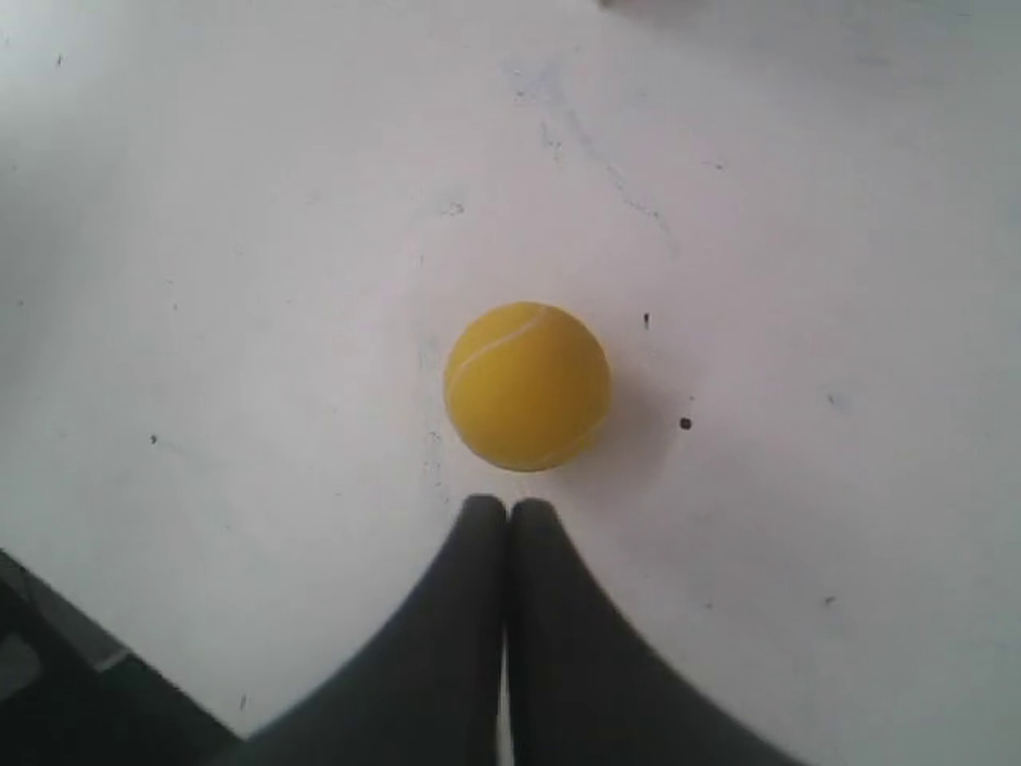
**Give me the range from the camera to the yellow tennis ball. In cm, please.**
25.1 cm

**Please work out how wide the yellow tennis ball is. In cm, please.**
5.7 cm

